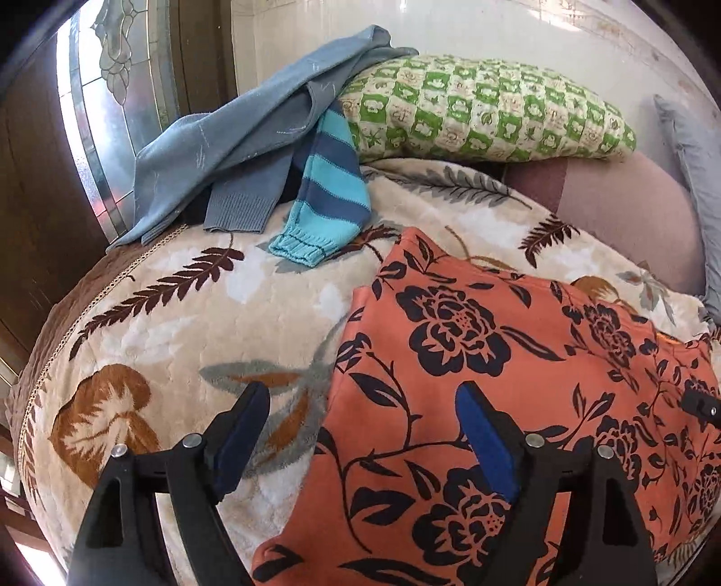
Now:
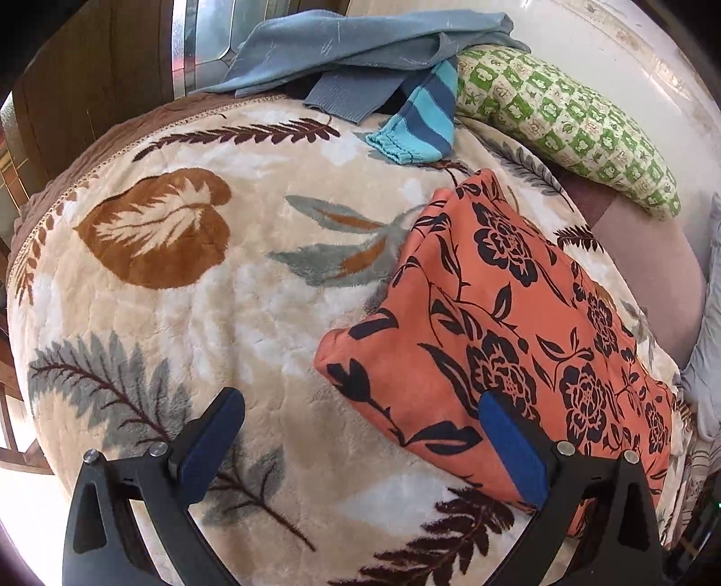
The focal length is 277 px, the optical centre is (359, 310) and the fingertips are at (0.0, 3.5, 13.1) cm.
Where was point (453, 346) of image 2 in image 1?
[391, 538]
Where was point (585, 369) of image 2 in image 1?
[601, 427]
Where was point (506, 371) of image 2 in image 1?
[485, 509]
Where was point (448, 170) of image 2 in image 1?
[370, 244]
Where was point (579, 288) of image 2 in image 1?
[571, 309]
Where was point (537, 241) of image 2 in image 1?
[499, 288]
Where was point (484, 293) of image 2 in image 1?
[440, 420]
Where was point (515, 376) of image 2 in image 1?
[499, 507]
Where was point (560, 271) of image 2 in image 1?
[540, 306]
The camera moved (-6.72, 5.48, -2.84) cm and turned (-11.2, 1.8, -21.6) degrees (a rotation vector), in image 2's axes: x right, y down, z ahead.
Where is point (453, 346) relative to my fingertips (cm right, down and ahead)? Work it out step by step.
Match in image 1: (391, 538)
Lens distortion: too large to triangulate
Depth ≈ 13.1 cm
Right of the camera ≈ 4.7 cm
Down from the camera ≈ 1.8 cm
From the fingertips = (right, down, depth) - fingertips = (4.7, 1.8, 13.1) - (0.0, 3.5, 13.1) = (4.7, -1.7, 0.0) cm
If I closed now, would that point be between the fingertips? maybe
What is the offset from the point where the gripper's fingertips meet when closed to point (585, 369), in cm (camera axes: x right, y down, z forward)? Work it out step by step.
Match in image 1: (601, 427)
Lens distortion: too large to triangulate
Depth ≈ 16.7 cm
Right of the camera ≈ 18.6 cm
Down from the camera ≈ 4.9 cm
From the fingertips = (right, down, depth) - fingertips = (18.6, 4.9, 16.7) - (0.0, 3.5, 13.1) = (18.6, 1.4, 3.6) cm
If I closed now, would that point be between the fingertips? no
